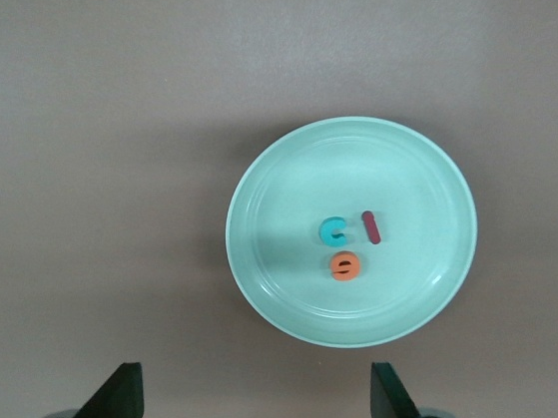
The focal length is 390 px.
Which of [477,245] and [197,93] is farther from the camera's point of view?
[477,245]

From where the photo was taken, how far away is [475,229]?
0.295 m

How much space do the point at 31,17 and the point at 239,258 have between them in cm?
24.1

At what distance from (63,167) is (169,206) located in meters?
0.094

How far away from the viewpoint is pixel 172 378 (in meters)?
0.380

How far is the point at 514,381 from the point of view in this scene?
36.1 cm

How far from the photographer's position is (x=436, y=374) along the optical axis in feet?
1.193

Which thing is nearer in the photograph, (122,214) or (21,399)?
(122,214)

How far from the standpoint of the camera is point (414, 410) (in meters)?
0.113

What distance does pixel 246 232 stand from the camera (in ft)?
1.038

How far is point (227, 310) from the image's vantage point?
357 millimetres

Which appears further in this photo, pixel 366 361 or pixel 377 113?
pixel 366 361

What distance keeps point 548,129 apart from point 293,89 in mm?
199

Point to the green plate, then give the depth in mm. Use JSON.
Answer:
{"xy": [409, 171], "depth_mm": 303}

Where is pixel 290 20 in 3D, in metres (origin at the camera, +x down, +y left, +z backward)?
(-0.137, -0.009, -0.286)

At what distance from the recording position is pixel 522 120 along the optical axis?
29.7cm

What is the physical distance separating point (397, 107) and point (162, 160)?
19.3cm

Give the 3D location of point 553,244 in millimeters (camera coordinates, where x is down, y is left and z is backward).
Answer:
(31, -233, -323)
